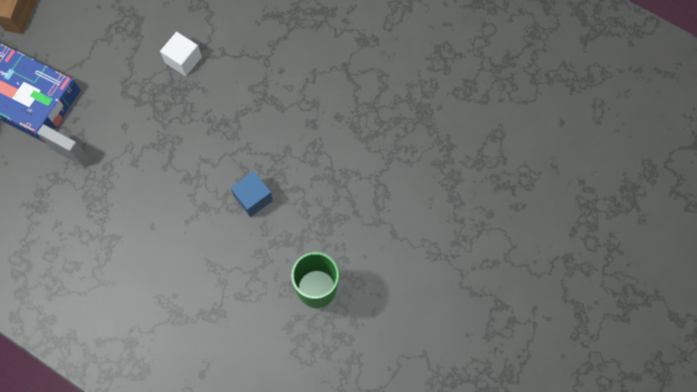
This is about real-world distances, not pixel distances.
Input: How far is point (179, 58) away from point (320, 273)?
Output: 28.2 cm.
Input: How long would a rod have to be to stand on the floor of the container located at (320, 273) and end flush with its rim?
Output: 6.5 cm.
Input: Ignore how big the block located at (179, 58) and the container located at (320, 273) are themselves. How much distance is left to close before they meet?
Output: 26.2 cm.
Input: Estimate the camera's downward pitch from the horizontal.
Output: 72 deg.
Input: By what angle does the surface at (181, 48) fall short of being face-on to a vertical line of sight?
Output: 0 deg.
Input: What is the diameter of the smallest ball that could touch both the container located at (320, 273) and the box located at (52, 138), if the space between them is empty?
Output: 26.2 cm.
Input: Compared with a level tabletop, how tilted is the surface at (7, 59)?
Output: 0 deg.
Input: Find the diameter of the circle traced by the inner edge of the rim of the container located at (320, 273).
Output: 4.1 cm.
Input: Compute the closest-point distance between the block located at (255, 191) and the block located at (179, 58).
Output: 14.8 cm.
